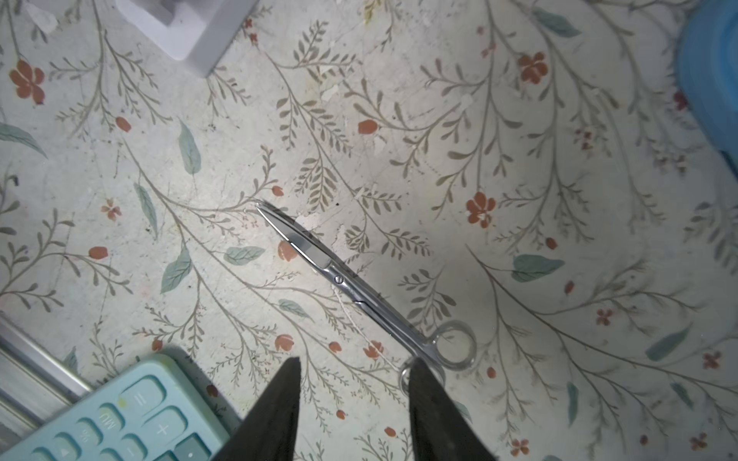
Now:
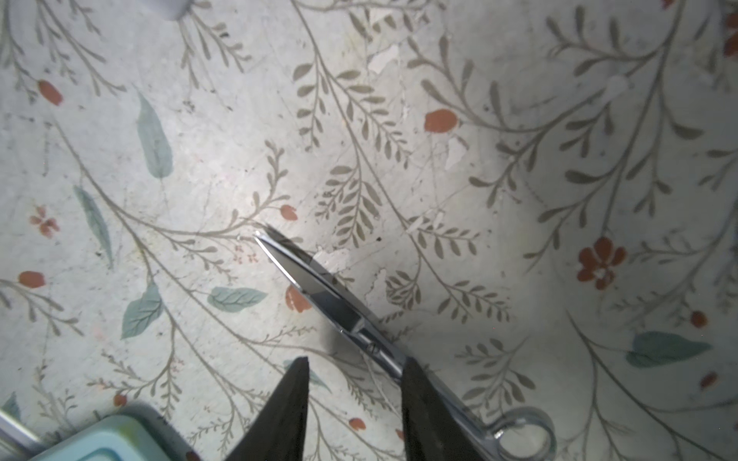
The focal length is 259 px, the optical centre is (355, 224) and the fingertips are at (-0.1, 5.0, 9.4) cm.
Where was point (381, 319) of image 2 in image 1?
[344, 261]
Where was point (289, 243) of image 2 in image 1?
[279, 211]
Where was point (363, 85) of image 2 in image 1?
[319, 109]
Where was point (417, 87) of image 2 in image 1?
[351, 107]
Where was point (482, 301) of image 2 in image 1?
[410, 242]
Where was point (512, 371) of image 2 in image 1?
[438, 293]
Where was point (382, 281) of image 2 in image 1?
[342, 234]
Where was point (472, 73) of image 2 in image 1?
[383, 98]
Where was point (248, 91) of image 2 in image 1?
[249, 116]
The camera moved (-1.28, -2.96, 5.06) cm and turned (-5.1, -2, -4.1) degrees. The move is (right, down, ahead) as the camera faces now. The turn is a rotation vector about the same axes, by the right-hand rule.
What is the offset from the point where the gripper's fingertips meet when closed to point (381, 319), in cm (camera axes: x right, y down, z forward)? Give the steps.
In image 1: (344, 261)
Lens distortion: small
Without the rotation = (344, 261) rotated by (5.1, 2, 4.1) degrees = (351, 237)
Disparity in y = 237 - 319 = -82 px
Pixels from centre = 237 - 224 = 13 px
Depth = (focal length * move down - pixels from centre * move ahead) / disparity = (259 * (-2.96) - 13 * 5.06) / (-82) = (-766.64 - 65.78) / (-82) = -832.42 / (-82) = 10.2 cm
Right of the camera ≈ 1.0 cm
Down from the camera ≈ 3.5 cm
From the fingertips = (right, down, depth) - fingertips = (1.0, 3.5, 10.2) - (-0.1, 5.0, 9.4) = (1.1, -1.5, 0.8) cm
Between the fingers? maybe
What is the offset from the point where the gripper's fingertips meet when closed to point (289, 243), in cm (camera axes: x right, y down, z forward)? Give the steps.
In image 1: (279, 211)
Lens distortion: small
Without the rotation = (279, 211) rotated by (5.1, 2, 4.1) degrees = (290, 183)
Disparity in y = 183 - 243 = -60 px
Pixels from centre = 183 - 224 = -41 px
Depth = (focal length * move down - pixels from centre * move ahead) / disparity = (259 * (-2.96) - (-41) * 5.06) / (-60) = (-766.64 - (-207.46)) / (-60) = -559.18 / (-60) = 9.3 cm
Right of the camera = (x - centre x) * depth / focal length = (289 - 355) * 9.3 / 259 = -2.4 cm
Down from the camera = (y - centre y) * depth / focal length = (243 - 224) * 9.3 / 259 = 0.7 cm
From the fingertips = (right, down, depth) - fingertips = (-2.4, 0.7, 9.3) - (-0.1, 5.0, 9.4) = (-2.3, -4.3, -0.1) cm
Between the fingers? no
